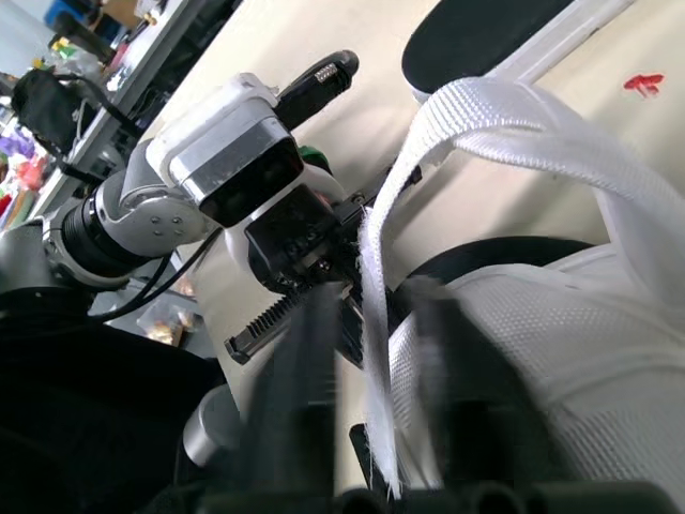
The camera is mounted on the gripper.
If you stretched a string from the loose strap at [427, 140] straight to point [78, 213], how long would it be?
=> approx. 257 millimeters
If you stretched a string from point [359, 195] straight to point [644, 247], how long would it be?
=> approx. 110 millimeters
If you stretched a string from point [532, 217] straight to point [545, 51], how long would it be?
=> approx. 91 millimeters
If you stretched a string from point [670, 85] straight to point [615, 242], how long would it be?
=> approx. 114 millimeters
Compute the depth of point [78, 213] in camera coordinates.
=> approx. 262 millimeters
